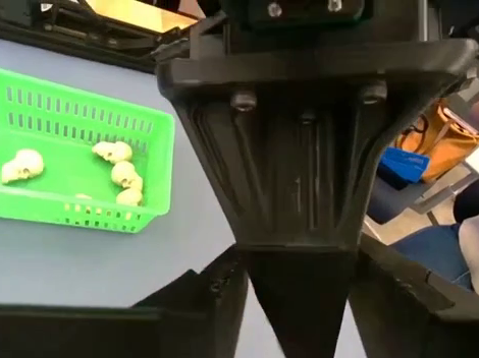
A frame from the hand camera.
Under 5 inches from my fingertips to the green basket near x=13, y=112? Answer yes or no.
no
